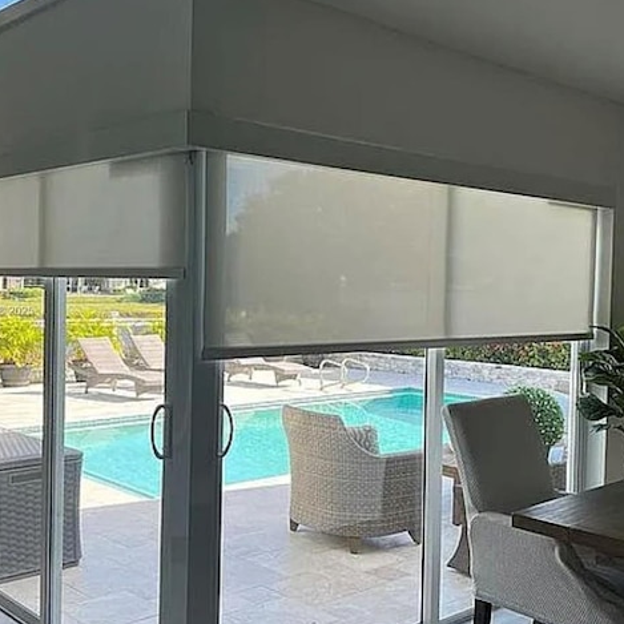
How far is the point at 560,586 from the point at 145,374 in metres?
1.55

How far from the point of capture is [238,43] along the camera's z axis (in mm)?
2713

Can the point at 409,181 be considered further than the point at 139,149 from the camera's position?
Yes

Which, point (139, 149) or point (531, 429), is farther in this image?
point (531, 429)

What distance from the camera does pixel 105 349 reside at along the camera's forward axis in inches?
127

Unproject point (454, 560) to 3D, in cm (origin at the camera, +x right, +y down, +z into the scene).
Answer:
(61, 107, 381)

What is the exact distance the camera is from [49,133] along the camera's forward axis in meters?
3.21

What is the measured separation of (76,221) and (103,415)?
72cm

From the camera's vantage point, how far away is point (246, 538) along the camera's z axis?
10.1 feet

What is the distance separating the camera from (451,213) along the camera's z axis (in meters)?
3.49

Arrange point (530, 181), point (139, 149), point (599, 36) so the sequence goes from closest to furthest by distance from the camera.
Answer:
point (139, 149) → point (599, 36) → point (530, 181)

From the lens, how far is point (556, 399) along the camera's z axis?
4348 mm

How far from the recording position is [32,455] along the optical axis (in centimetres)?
364

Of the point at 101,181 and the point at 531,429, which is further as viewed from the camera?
the point at 531,429

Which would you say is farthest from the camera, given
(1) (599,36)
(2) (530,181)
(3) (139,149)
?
(2) (530,181)

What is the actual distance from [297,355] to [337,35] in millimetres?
1102

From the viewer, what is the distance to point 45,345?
3521 millimetres

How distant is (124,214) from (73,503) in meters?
1.23

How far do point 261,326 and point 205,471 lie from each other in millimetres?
494

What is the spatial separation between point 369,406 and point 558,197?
52.7 inches

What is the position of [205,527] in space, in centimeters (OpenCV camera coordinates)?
(-34, 69, 280)

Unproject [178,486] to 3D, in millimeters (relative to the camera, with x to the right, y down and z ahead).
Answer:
(-422, 552, 2786)

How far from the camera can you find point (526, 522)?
2798 millimetres
